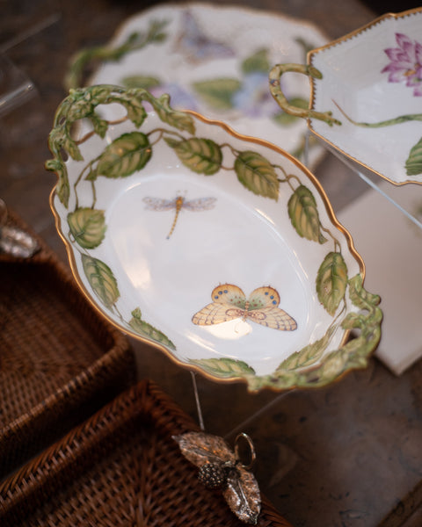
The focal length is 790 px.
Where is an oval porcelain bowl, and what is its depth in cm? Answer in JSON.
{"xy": [207, 243], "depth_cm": 51.4}
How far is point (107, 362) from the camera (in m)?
0.523
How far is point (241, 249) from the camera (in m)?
0.507
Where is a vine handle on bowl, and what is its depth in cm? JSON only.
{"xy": [283, 98], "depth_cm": 50.2}
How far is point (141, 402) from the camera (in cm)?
51.5
